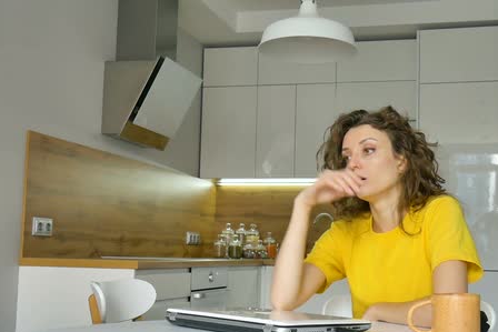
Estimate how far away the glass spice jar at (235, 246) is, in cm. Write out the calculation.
Edge pixels: (235, 234), (235, 258)
Actual size ≈ 16.8 cm
Apparent size = 258 - 234 = 24 px
Focal length ≈ 690 px
Depth = focal length × actual size / apparent size = 690 × 16.8 / 24 = 483.0 cm
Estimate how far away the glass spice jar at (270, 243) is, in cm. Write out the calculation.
Edge pixels: (267, 231), (274, 258)
Actual size ≈ 19.4 cm
Apparent size = √((274 - 267)² + (258 - 231)²) = 28 px
Depth = focal length × actual size / apparent size = 690 × 19.4 / 28 = 478.1 cm
